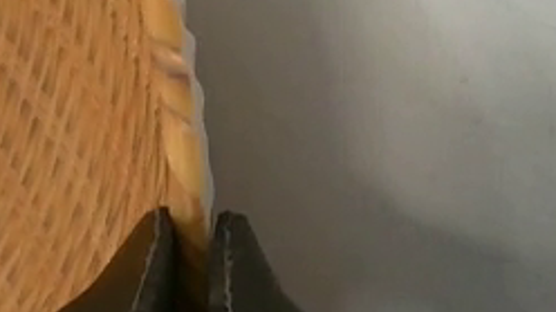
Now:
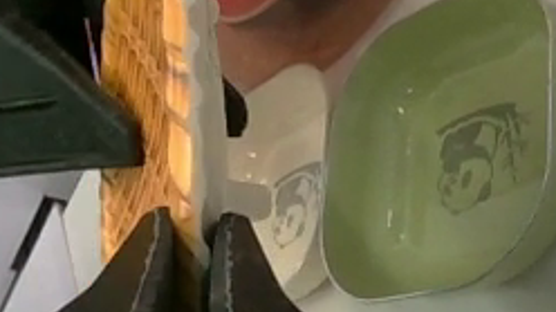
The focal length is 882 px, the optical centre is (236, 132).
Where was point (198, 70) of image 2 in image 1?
moved
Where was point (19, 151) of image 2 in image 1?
out of view
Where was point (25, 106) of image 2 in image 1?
out of view
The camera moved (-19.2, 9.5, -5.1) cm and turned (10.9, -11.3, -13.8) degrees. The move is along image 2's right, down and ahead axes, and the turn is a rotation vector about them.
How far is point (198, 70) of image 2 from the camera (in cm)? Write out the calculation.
In image 1: it moved, so can't triangulate
Depth by eye ≈ 14.3 cm
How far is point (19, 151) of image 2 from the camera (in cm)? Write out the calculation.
In image 1: out of view, so can't triangulate
Depth by eye ≈ 29.8 cm
